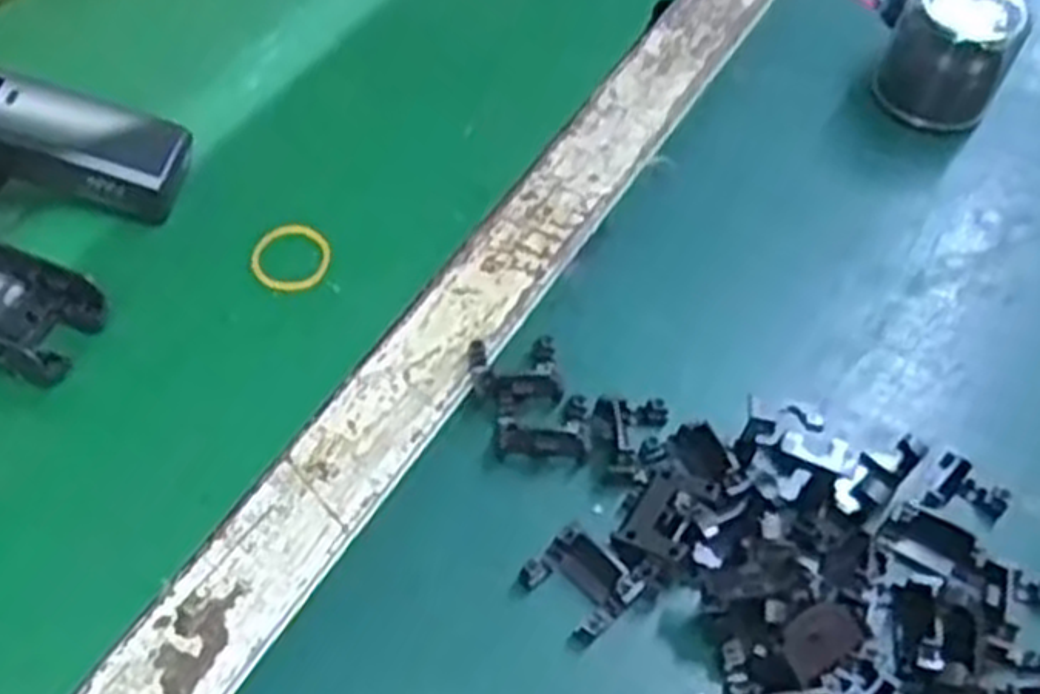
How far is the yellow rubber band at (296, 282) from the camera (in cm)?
49.8
